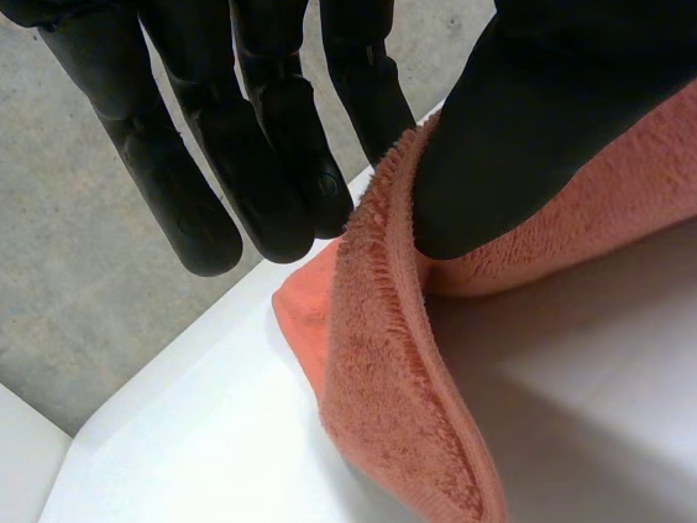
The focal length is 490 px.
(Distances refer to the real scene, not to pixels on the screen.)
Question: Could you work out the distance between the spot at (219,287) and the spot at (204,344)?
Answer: approx. 4.9 in

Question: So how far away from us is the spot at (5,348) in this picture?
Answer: approx. 23.3 in

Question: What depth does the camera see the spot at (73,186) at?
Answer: approx. 23.1 in

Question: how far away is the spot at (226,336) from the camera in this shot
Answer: approx. 20.7 in

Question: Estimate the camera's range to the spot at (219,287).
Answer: approx. 26.1 in

